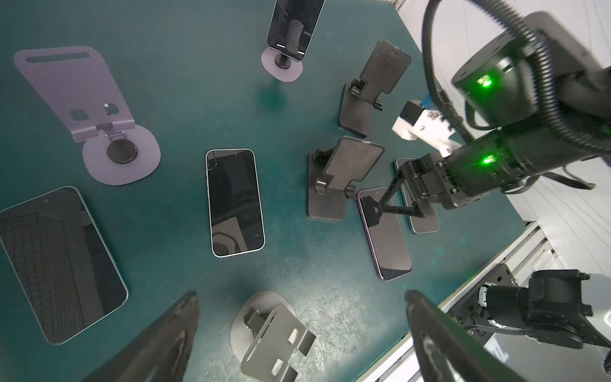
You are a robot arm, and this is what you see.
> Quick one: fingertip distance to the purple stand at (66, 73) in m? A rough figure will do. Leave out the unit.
0.28
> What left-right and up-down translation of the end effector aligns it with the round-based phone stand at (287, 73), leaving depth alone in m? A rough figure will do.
left: 0.02, up: 0.08
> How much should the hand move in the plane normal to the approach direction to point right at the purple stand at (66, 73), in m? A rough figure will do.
left: 0.21, up: 0.08
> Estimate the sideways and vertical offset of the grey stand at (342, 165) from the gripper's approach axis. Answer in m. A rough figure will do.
right: 0.06, down: 0.03
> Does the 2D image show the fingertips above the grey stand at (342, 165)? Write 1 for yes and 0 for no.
0
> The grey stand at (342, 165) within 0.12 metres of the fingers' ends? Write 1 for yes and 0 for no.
0
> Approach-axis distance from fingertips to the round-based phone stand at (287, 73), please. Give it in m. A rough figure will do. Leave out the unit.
0.42
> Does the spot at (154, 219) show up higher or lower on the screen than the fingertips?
higher
